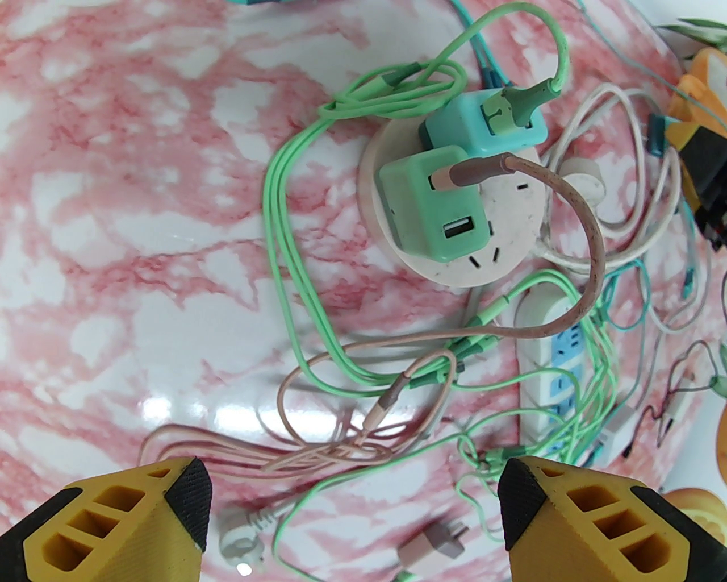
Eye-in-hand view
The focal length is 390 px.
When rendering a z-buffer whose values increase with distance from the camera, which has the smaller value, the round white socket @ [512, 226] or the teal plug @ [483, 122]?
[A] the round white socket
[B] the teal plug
B
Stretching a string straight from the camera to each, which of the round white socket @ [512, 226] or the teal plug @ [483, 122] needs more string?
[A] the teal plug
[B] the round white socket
B
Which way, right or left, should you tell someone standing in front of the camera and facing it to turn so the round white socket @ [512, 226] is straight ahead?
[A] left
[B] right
A
